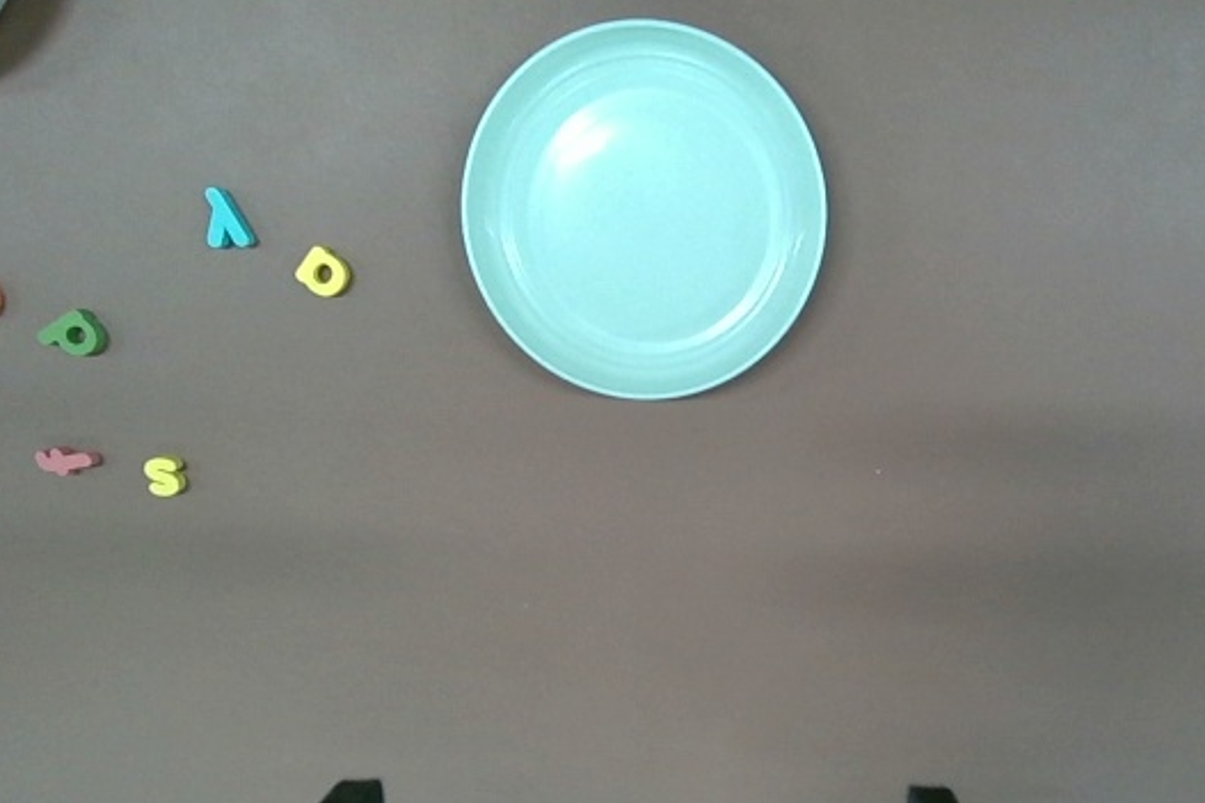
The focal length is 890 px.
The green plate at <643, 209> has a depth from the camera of 49.9 centimetres.
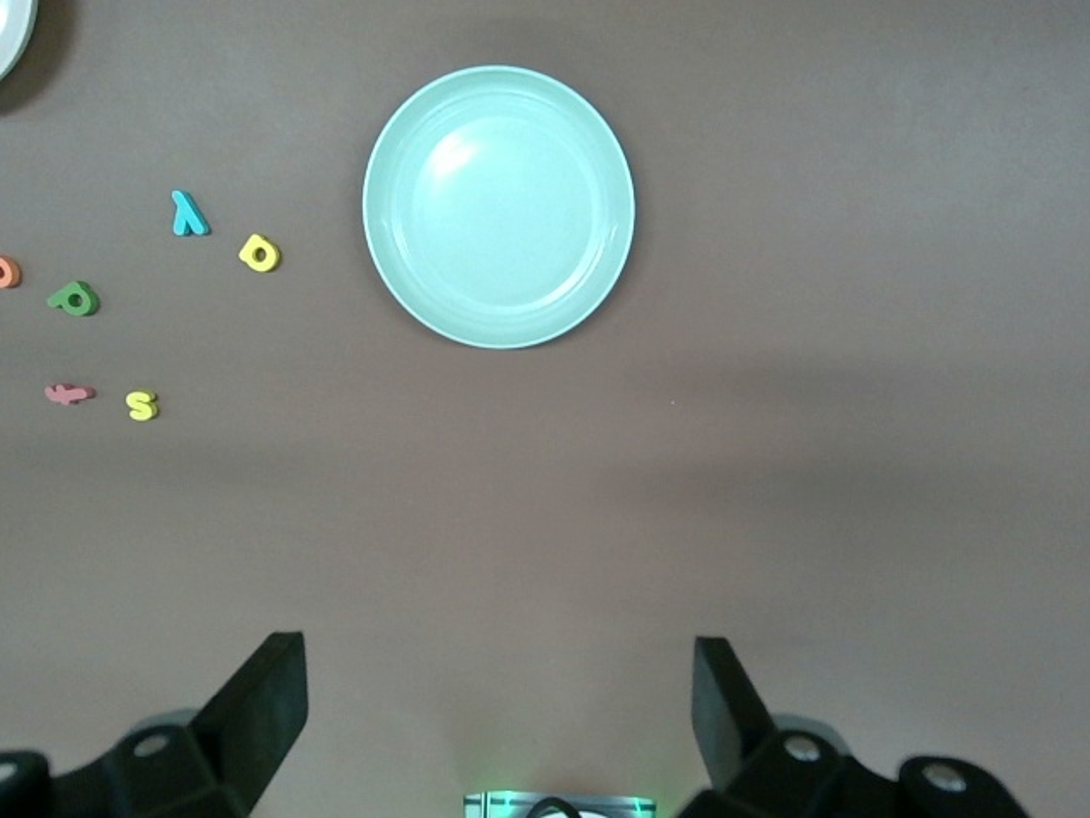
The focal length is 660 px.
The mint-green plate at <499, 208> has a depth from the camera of 50.0 centimetres.
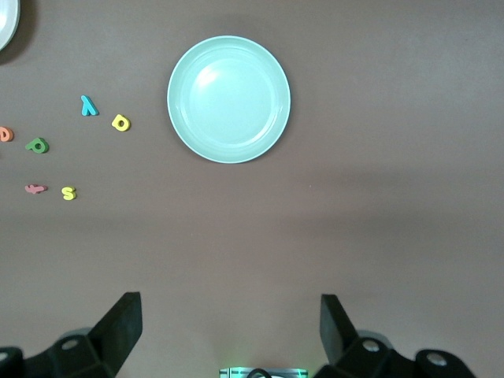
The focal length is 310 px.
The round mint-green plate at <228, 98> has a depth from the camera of 50.9 centimetres.
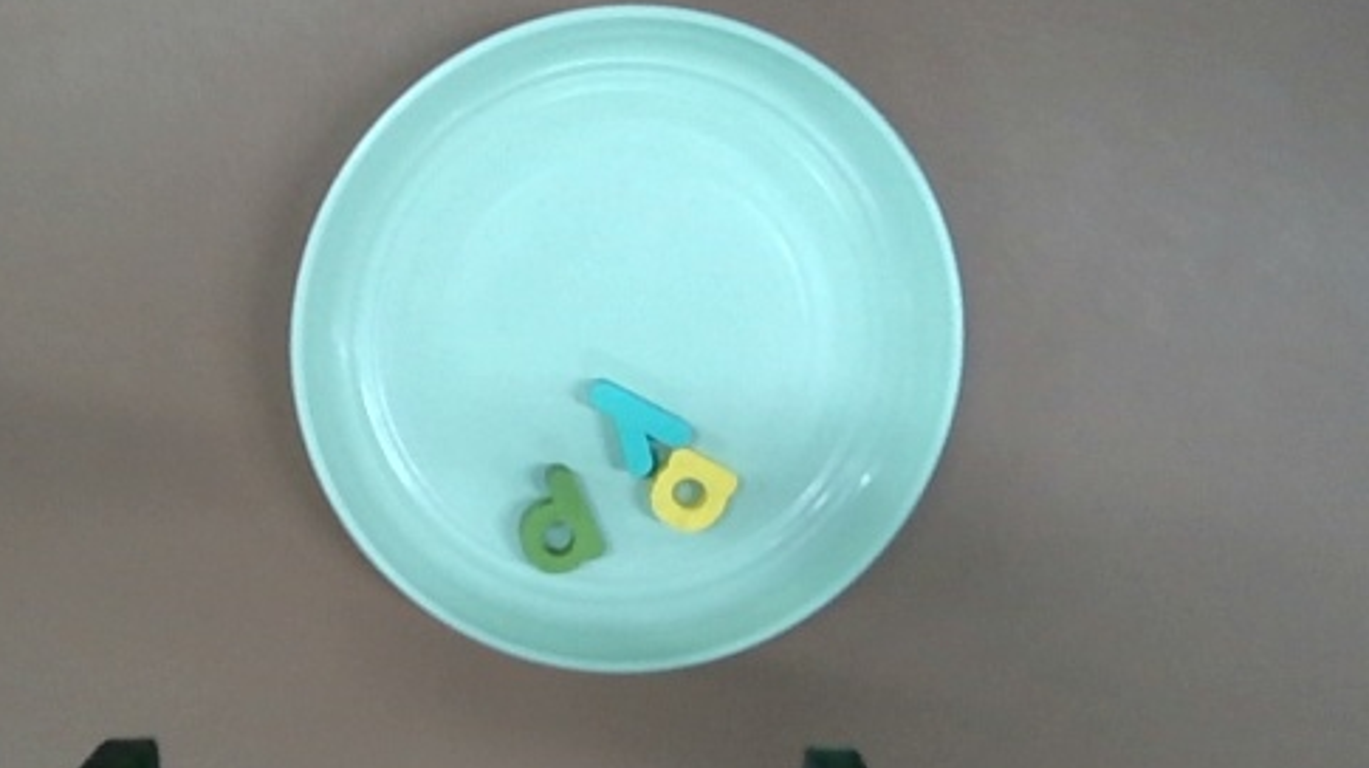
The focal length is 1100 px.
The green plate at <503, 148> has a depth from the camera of 32.7 centimetres.
